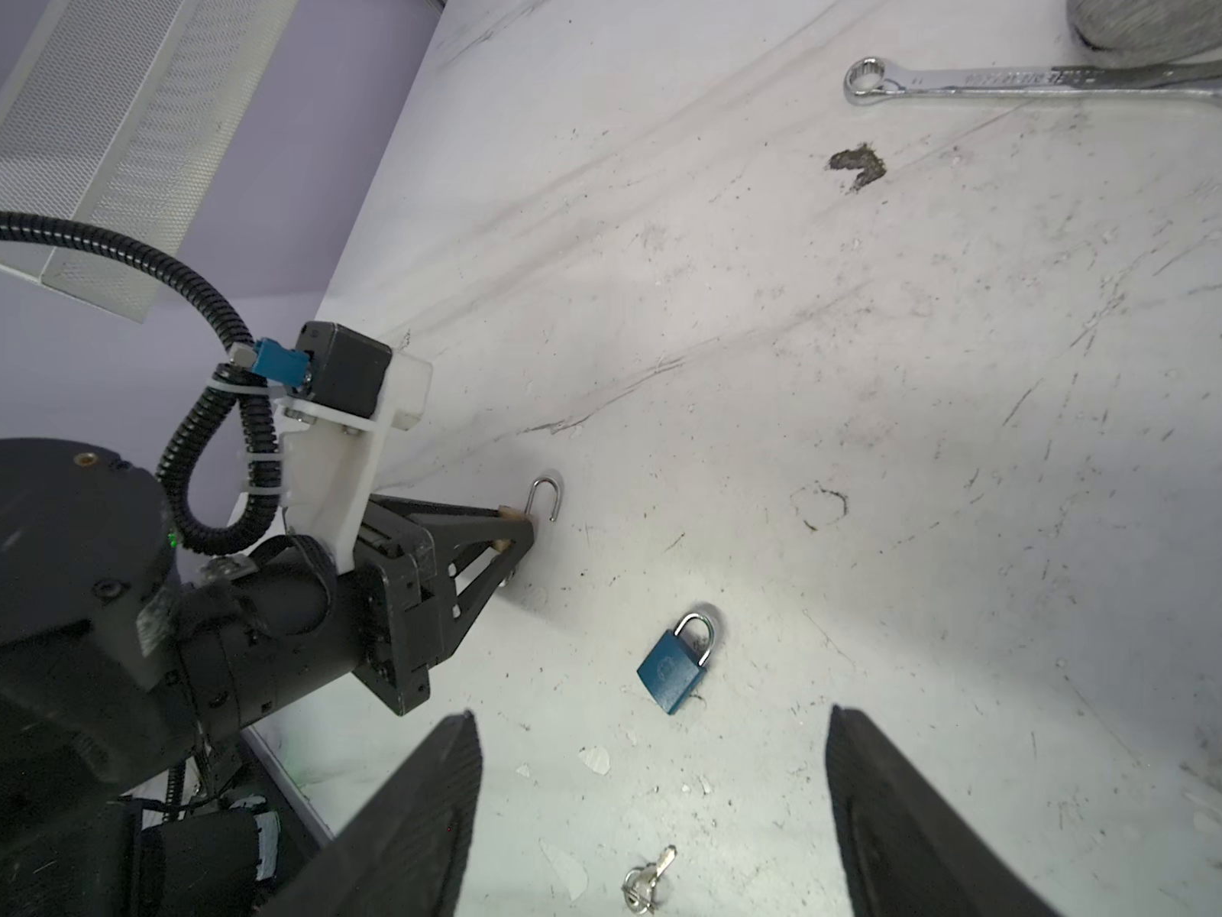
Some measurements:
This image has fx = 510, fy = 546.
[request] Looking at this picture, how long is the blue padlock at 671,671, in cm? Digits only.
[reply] 4.3
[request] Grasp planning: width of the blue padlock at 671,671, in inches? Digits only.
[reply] 1.0
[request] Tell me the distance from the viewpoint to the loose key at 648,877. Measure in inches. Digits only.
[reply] 8.7
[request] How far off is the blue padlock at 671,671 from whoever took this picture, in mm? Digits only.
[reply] 230
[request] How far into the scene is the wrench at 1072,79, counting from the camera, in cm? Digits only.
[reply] 22.2
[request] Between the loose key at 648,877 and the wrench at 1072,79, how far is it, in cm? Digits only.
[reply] 37.0
